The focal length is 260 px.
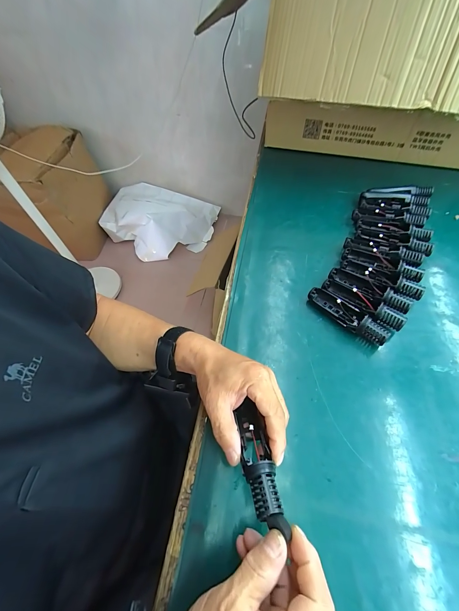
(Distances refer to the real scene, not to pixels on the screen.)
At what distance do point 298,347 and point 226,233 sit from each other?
4.014 ft

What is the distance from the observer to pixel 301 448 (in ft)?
0.995

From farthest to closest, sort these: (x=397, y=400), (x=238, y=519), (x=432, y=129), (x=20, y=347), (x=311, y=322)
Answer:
(x=432, y=129)
(x=311, y=322)
(x=397, y=400)
(x=238, y=519)
(x=20, y=347)

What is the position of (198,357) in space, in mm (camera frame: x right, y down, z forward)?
(-37, 62, 306)

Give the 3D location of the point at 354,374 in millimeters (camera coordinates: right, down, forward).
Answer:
(167, 93, 349)

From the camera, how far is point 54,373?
234 millimetres

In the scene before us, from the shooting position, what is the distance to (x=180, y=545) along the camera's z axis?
260 mm

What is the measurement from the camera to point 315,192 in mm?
623

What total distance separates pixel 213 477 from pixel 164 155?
5.455 ft

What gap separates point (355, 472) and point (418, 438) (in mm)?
89

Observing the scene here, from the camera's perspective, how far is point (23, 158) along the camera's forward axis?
42.97 inches

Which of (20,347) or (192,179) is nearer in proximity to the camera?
(20,347)

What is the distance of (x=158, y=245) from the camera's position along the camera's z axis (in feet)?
4.901

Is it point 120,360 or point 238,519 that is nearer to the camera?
point 238,519

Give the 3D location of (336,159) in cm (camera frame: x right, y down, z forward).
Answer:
(27.3, -37.2, 66.3)

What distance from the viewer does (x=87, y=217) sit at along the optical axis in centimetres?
146.7

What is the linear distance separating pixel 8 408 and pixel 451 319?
1.750ft

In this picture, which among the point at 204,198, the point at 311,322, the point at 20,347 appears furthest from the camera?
the point at 204,198

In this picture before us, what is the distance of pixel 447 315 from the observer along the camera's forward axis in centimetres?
39.3

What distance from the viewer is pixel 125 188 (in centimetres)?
161.2

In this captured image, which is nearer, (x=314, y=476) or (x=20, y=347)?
(x=20, y=347)

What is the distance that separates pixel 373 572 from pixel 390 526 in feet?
0.142

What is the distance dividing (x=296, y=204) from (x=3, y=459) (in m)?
0.603
